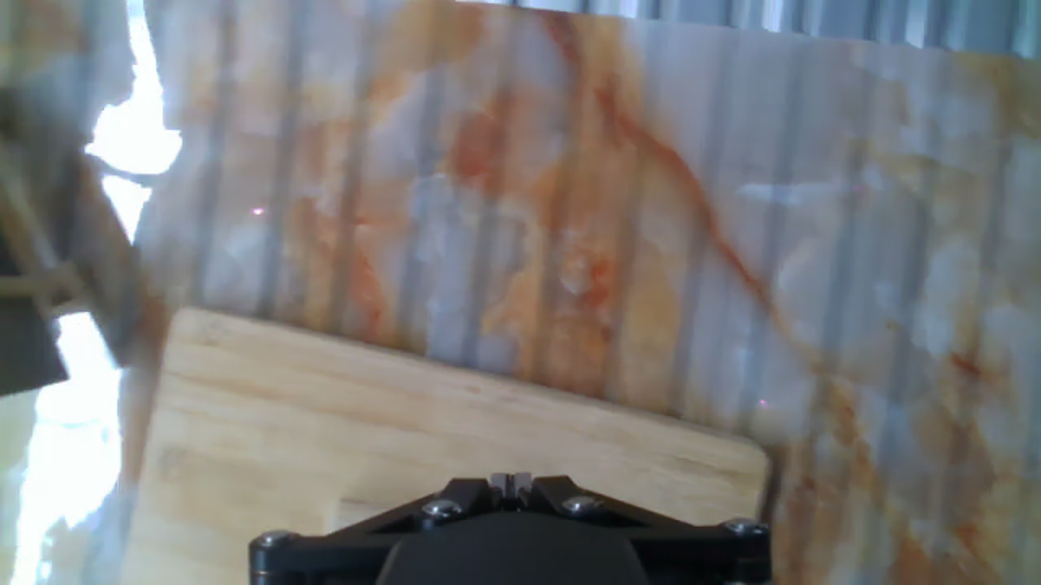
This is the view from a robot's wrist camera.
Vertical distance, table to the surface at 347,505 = 1.7 centimeters
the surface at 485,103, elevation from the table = 0.0 centimeters
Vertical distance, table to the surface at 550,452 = 1.7 centimeters
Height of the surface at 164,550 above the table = 1.6 centimeters
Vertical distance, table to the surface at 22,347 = 4.9 centimeters
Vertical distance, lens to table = 41.8 centimeters
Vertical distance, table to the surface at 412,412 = 1.6 centimeters
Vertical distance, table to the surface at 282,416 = 1.7 centimeters
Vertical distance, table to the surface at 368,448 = 1.7 centimeters
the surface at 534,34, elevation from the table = 0.0 centimeters
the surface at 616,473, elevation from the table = 1.6 centimeters
